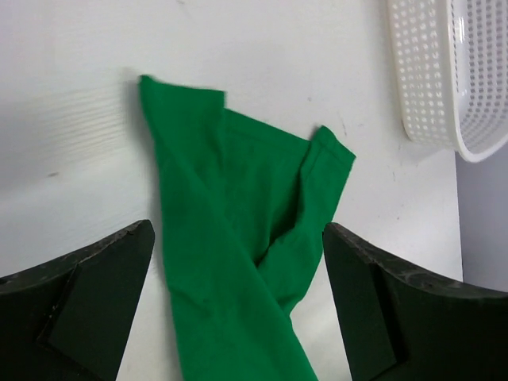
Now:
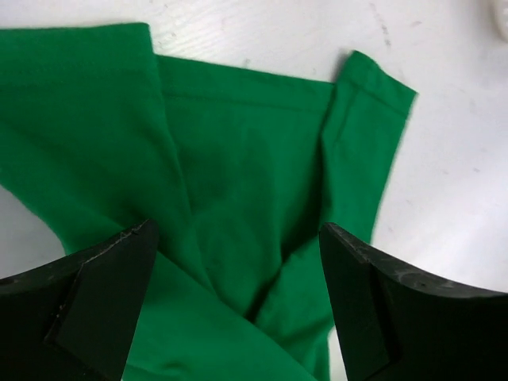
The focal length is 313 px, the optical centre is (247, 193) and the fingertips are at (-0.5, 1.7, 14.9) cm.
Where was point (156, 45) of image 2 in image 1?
[225, 103]
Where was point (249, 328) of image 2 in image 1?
[258, 275]
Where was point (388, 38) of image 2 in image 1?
[345, 131]
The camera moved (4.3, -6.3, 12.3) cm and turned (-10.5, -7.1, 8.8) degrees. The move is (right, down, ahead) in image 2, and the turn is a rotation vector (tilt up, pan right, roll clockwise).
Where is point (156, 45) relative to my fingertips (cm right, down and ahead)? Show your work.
Match in image 1: (225, 103)
Lens distortion: small
Corrected for the turn = (225, 103) rotated by (10.5, 7.1, -8.8) degrees = (245, 39)
Parallax in x = 245 − 156 = 89 px
Pixels from centre = 245 − 247 = -2 px
Depth = (focal length × move right − pixels from centre × move ahead) ÷ parallax = (313 × 4.3 − (-2) × 12.3) ÷ 89 = (1345.9 − (-24.6)) ÷ 89 = 1370.5 ÷ 89 = 15.4 cm
Right of the camera = (x − centre x) × depth ÷ focal length = (156 − 247) × 15.4 ÷ 313 = -4.5 cm
Down from the camera = (y − centre y) × depth ÷ focal length = (45 − 193) × 15.4 ÷ 313 = -7.3 cm
From the fingertips = (right, down, depth) − fingertips = (-4.5, -7.3, 15.4) − (-0.5, 1.7, 14.9) = (-4.0, -9.0, 0.5) cm
Would closing now pinch that exact spot? no
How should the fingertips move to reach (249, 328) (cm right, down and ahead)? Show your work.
Match in image 1: (258, 275)
Lens distortion: small
Corrected for the turn = (258, 275) rotated by (10.5, 7.1, -8.8) degrees = (304, 211)
Parallax in y = 211 − 328 = -117 px
Pixels from centre = 211 − 193 = 18 px
Depth = (focal length × move down − pixels from centre × move ahead) ÷ parallax = (313 × (-6.3) − 18 × 12.3) ÷ (-117) = (-1971.9 − 221.4) ÷ (-117) = -2193.3 ÷ (-117) = 18.7 cm
Right of the camera = (x − centre x) × depth ÷ focal length = (249 − 247) × 18.7 ÷ 313 = 0.1 cm
Down from the camera = (y − centre y) × depth ÷ focal length = (328 − 193) × 18.7 ÷ 313 = 8.1 cm
From the fingertips = (right, down, depth) − fingertips = (0.1, 8.1, 18.7) − (-0.5, 1.7, 14.9) = (0.6, 6.4, 3.8) cm
Would closing now pinch that exact spot? no
